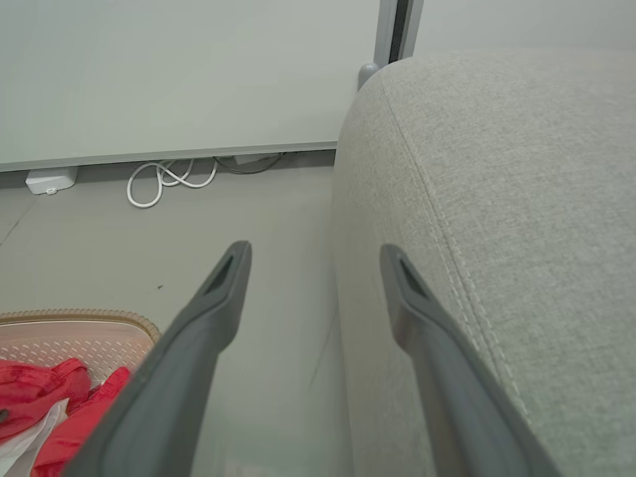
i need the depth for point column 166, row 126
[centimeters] 64 cm
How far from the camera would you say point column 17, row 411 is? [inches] 12 in
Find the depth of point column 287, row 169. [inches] 30 in
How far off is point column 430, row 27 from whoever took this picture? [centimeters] 56 cm
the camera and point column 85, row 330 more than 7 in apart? Yes
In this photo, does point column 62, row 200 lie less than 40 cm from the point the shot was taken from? No
